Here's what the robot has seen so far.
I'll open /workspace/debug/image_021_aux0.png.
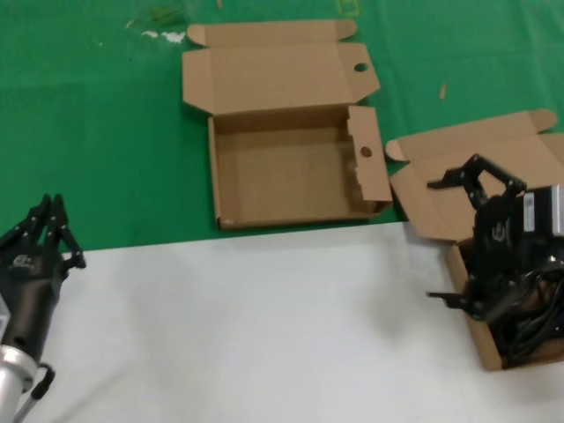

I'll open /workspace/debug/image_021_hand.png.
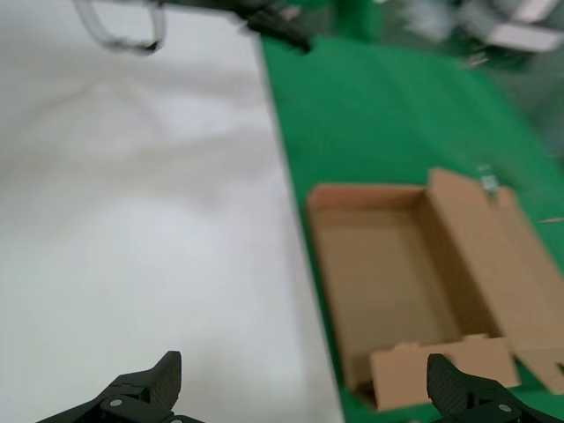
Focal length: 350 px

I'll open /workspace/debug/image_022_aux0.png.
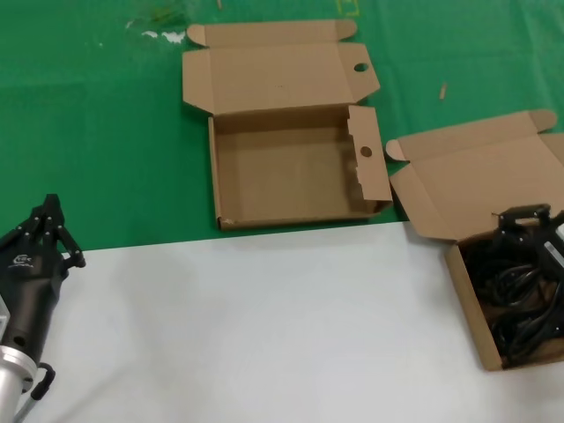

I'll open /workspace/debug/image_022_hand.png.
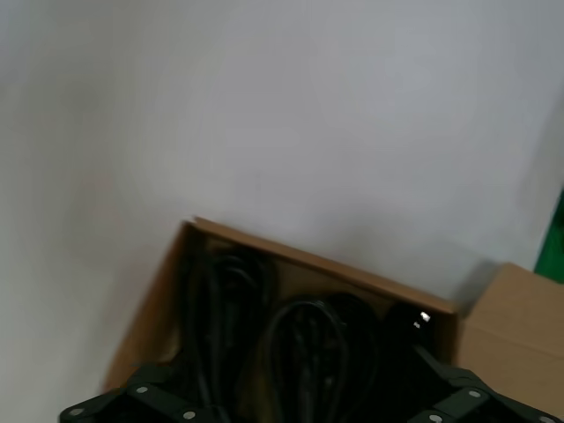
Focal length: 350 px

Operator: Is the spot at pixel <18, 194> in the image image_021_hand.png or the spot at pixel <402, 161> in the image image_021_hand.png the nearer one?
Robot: The spot at pixel <18, 194> in the image image_021_hand.png.
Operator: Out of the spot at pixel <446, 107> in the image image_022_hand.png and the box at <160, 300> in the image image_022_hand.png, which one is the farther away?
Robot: The spot at pixel <446, 107> in the image image_022_hand.png.
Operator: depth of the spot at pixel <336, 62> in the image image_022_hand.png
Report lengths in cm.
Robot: 30.5 cm.
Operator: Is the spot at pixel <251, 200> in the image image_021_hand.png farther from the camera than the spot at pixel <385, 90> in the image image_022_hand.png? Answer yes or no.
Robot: Yes.
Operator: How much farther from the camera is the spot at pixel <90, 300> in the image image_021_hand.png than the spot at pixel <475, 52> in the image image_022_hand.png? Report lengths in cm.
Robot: 5.4 cm.
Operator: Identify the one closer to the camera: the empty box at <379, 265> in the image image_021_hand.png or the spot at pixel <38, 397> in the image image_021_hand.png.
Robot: The spot at pixel <38, 397> in the image image_021_hand.png.
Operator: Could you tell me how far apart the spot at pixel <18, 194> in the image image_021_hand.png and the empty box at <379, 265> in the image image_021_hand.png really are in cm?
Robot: 45.5 cm.
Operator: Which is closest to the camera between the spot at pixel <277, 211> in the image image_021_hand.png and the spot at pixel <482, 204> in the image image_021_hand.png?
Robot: The spot at pixel <277, 211> in the image image_021_hand.png.
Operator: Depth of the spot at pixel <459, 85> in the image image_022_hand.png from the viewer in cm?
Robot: 29.7 cm.
